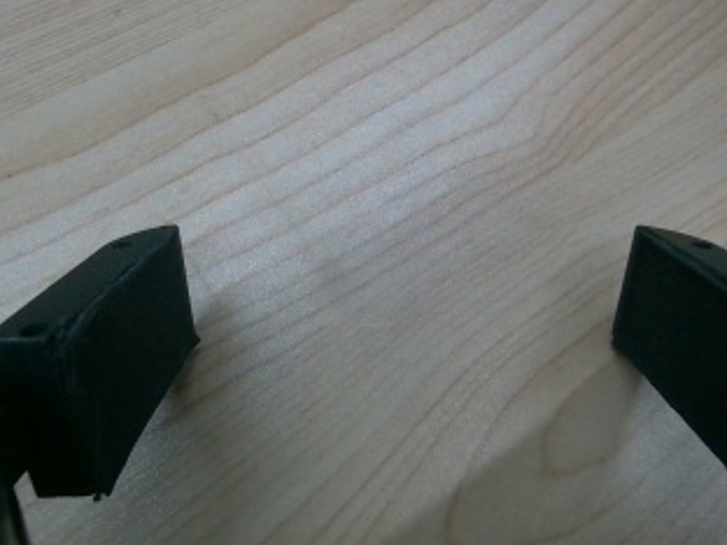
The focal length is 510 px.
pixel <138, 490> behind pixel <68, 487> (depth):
1.0 in.
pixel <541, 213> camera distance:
4.4 in.
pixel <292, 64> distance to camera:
5.0 in.
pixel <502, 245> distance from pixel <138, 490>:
3.3 in.
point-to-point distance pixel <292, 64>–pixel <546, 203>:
2.8 in.
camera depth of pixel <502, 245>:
4.2 in.
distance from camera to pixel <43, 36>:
5.1 in.
